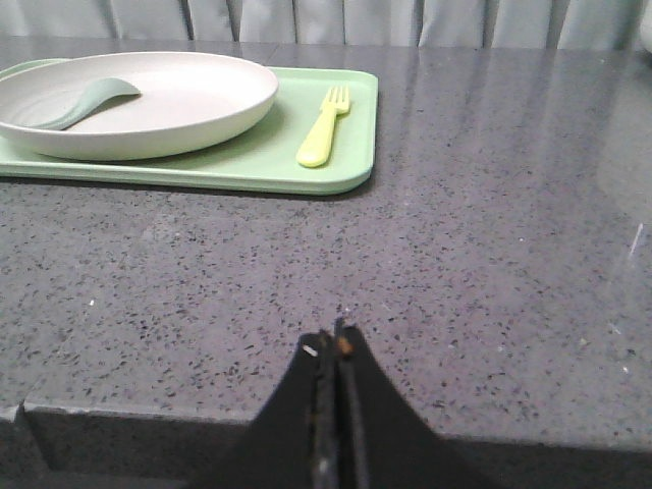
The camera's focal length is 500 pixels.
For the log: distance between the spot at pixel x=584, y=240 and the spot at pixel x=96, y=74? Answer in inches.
17.2
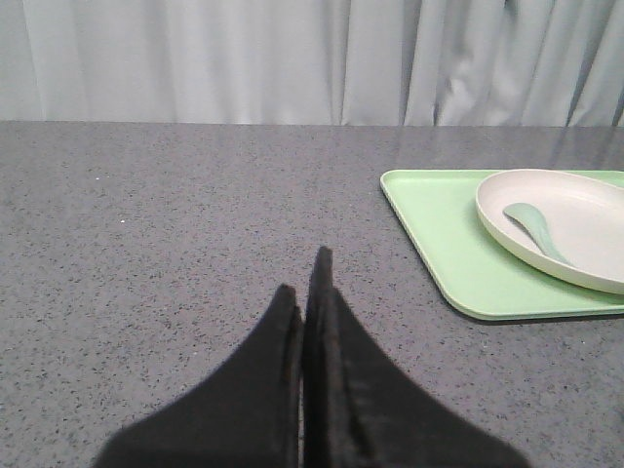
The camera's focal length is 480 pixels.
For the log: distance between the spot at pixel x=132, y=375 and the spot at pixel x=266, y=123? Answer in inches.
19.8
